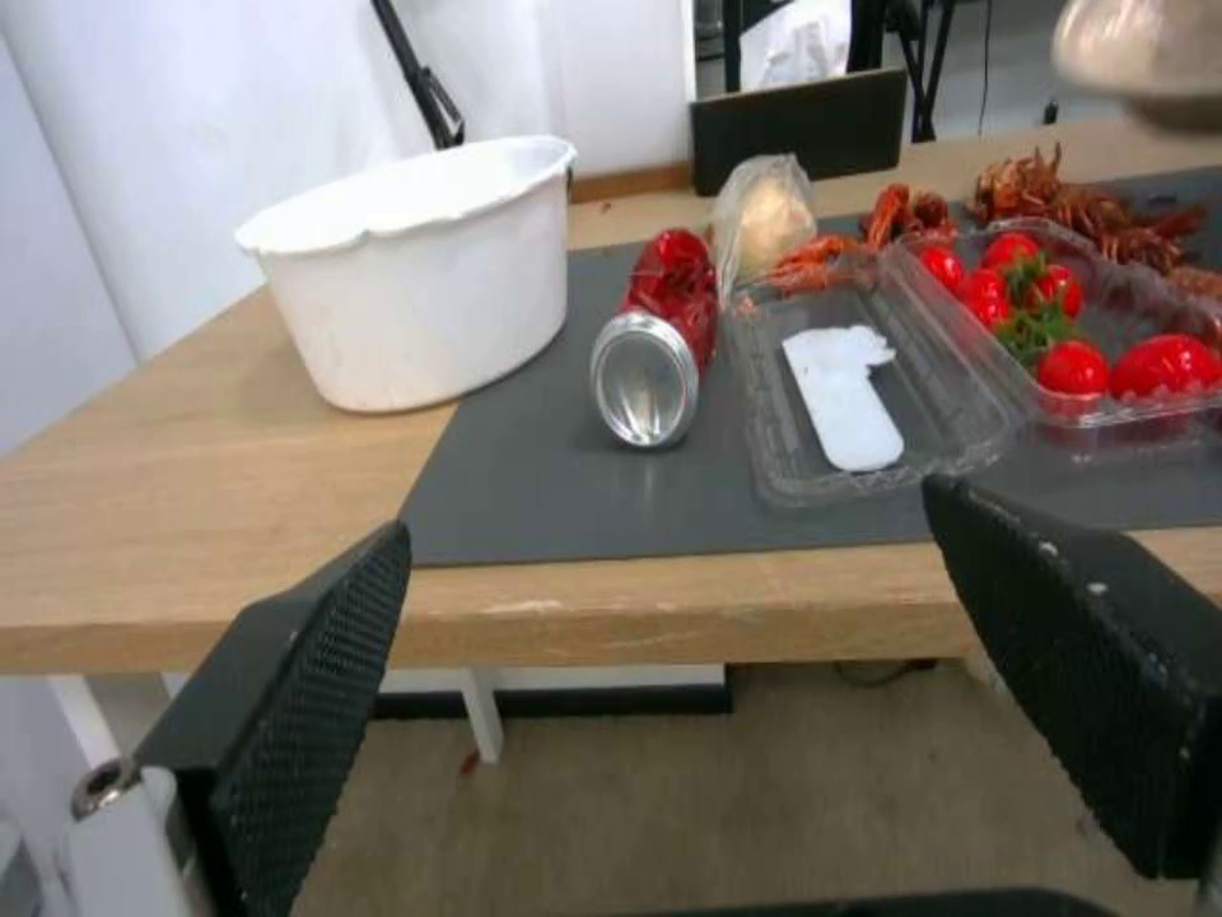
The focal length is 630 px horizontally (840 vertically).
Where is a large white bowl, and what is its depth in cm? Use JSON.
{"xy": [414, 271], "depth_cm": 36.0}
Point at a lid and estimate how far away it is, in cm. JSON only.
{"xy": [642, 364], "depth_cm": 30.8}
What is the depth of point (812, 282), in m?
0.433
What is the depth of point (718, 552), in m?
0.262
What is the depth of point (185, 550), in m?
0.329
